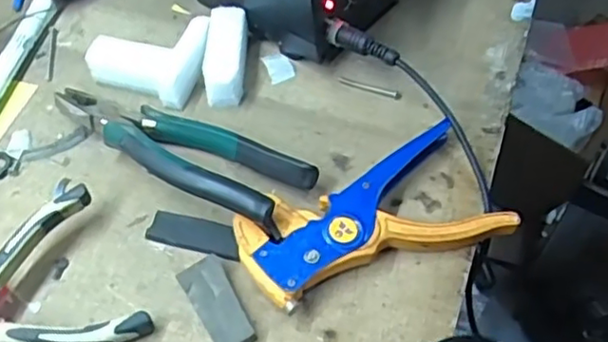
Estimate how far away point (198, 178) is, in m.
0.419
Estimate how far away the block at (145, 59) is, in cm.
51.0
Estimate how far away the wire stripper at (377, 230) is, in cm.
40.7
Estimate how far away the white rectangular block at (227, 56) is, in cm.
49.4
